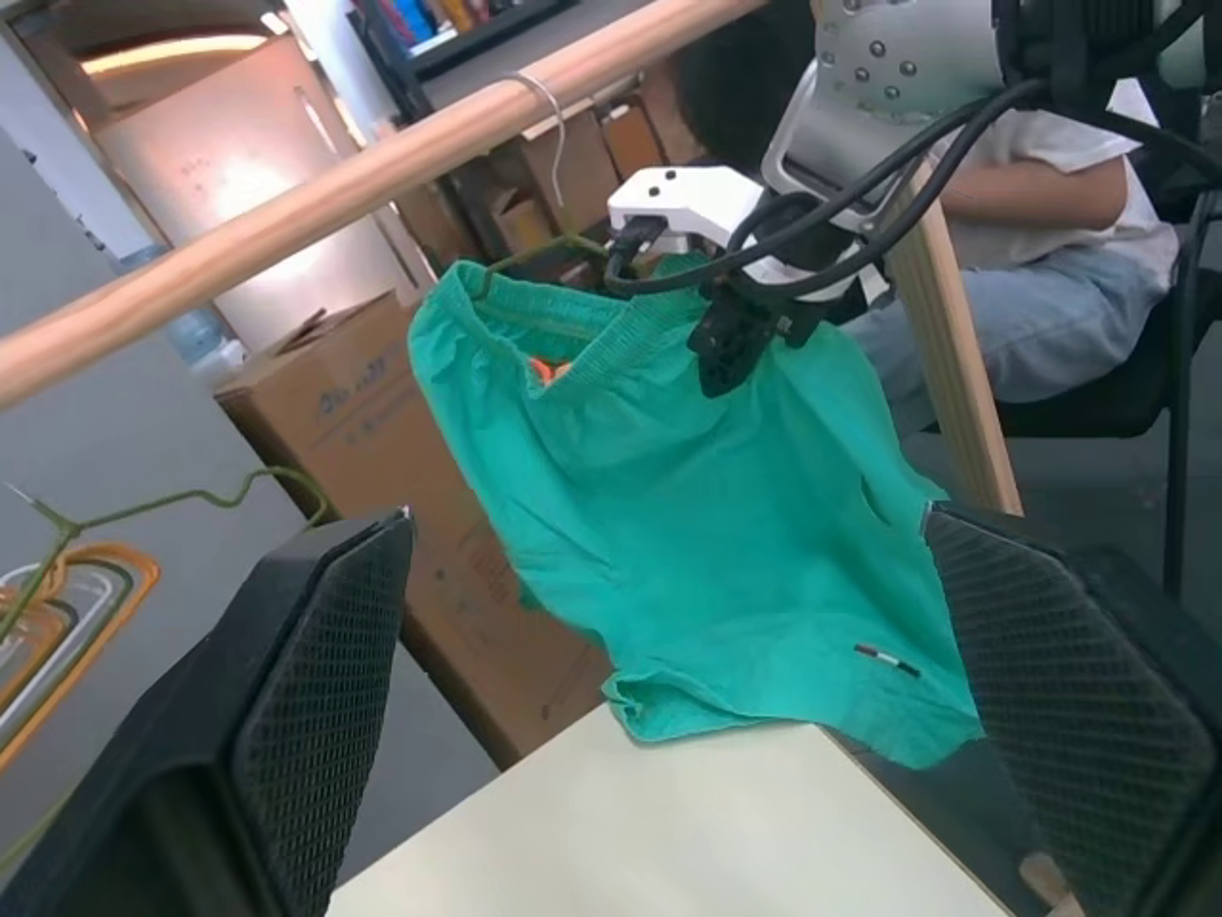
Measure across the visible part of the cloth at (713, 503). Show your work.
True span ≈ 22.1 cm
Endpoints: (538, 600), (885, 410)
Span in the image = √((885 - 538)² + (600 - 410)²) = 396 px
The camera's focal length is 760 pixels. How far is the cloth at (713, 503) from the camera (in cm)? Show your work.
Distance from the camera = focal length × true span / span in the image = 760 × 22.1 / 396 = 42.4 cm
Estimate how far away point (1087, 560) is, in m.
0.075
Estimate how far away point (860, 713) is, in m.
0.355
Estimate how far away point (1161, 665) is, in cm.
6.3
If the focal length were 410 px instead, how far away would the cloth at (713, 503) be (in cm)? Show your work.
Distance from the camera = focal length × true span / span in the image = 410 × 22.1 / 396 = 22.9 cm
